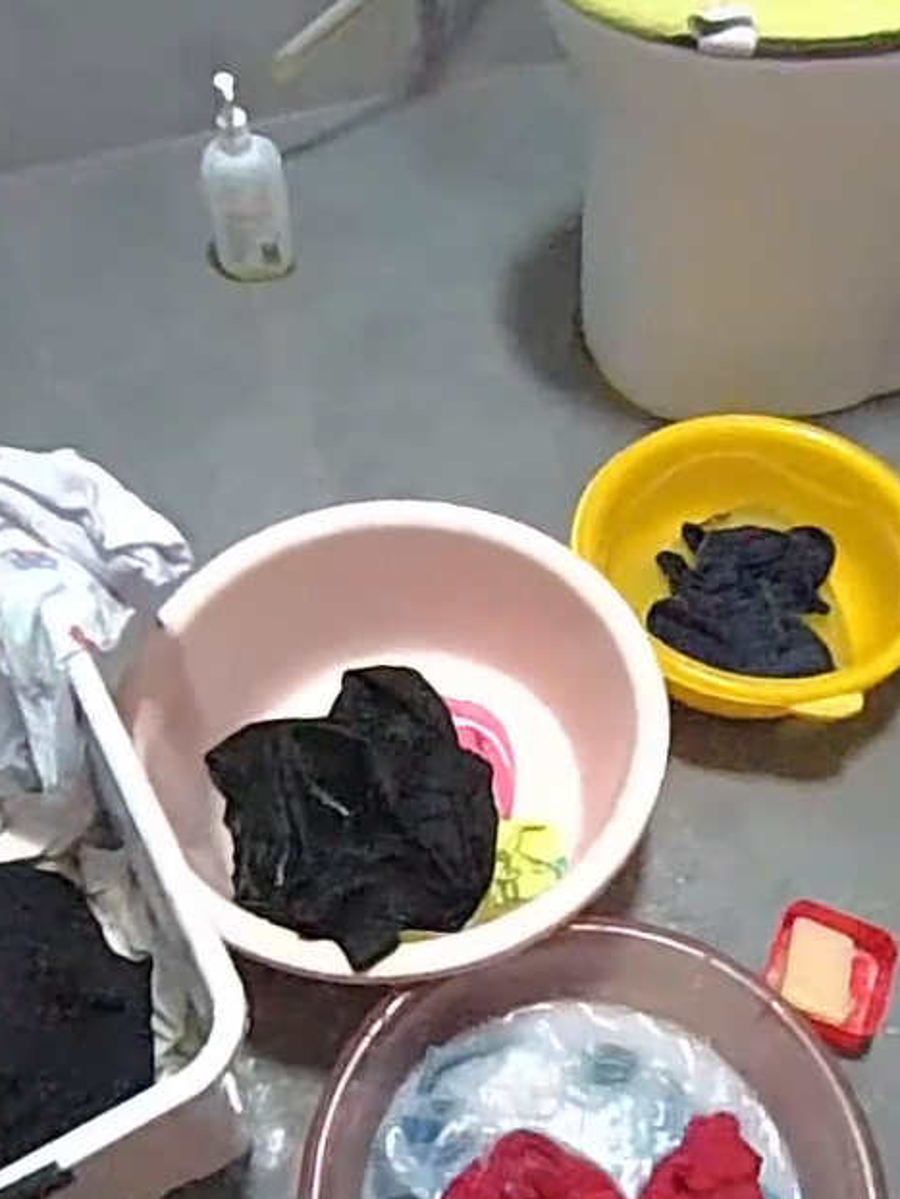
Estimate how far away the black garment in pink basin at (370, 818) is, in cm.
85.8
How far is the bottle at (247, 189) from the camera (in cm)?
127.0
